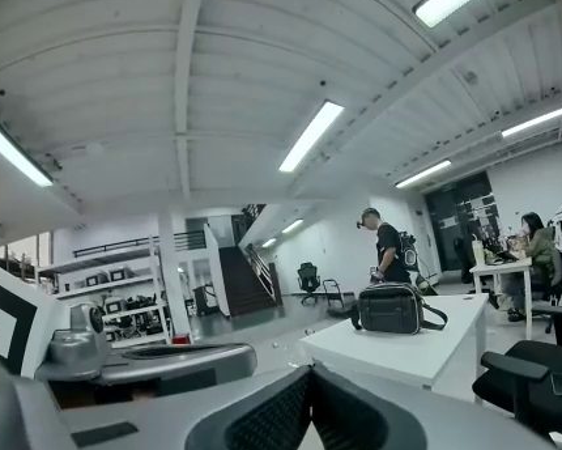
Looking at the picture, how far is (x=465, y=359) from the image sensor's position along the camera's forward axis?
3.334 feet

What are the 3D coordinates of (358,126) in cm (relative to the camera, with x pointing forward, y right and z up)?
(236.9, 94.1, 130.4)

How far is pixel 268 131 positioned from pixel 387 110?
1434 millimetres

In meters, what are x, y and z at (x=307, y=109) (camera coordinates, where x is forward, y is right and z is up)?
(2.219, 0.271, 1.357)

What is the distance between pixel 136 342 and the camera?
214.0 centimetres

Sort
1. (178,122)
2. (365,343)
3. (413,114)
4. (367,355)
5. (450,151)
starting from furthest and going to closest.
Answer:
1. (450,151)
2. (413,114)
3. (178,122)
4. (365,343)
5. (367,355)

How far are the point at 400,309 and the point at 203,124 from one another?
254.3 cm

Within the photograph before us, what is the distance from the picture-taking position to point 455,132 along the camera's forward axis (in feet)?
8.272

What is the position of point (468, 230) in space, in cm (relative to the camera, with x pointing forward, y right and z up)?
(357.6, 451.4, 10.4)

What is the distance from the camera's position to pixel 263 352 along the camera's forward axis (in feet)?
8.181

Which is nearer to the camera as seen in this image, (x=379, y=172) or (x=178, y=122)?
(x=178, y=122)

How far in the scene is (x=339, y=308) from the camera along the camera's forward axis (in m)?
3.547

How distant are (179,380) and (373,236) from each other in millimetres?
4061

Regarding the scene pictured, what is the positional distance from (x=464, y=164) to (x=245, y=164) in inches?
170.93

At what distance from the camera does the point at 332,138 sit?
277.6 centimetres

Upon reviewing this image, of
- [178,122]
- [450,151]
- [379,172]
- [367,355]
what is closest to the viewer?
[367,355]

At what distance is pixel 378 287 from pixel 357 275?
147.62 inches

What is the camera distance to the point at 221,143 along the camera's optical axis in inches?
100.81

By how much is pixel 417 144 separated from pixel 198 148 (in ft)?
11.312

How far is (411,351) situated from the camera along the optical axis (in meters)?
0.405

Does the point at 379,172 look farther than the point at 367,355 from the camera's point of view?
Yes

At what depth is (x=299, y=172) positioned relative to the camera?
3634 mm
